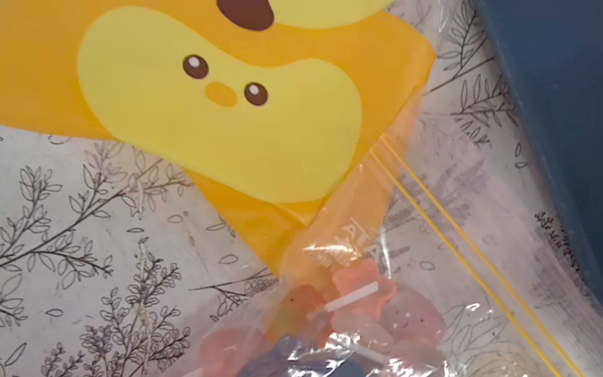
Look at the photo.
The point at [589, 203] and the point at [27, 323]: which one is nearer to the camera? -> The point at [589, 203].
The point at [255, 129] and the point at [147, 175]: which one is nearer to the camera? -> The point at [255, 129].
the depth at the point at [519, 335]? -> 15.5 cm.
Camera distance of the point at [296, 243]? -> 16.7 cm.
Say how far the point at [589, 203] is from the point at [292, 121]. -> 10.5 cm.
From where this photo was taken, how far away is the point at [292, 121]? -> 17.0 cm.
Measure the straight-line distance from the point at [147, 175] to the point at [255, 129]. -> 5.2 cm.
